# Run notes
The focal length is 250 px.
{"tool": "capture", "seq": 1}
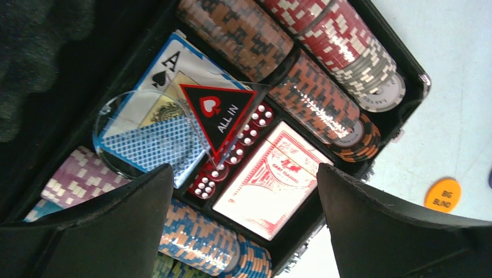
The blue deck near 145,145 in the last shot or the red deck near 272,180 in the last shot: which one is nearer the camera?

The blue deck

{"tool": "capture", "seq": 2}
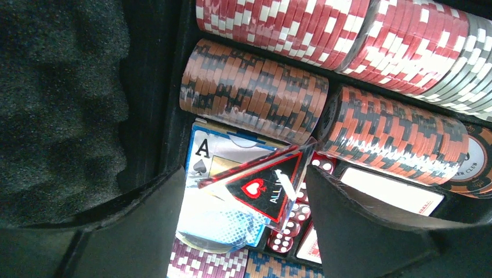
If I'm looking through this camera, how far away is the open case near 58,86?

About 4.0 in

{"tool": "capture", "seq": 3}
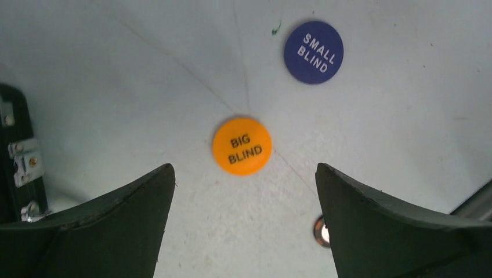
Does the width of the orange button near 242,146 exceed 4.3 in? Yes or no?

No

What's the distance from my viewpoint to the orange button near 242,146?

About 8.1 in

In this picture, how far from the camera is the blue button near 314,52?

About 7.7 in

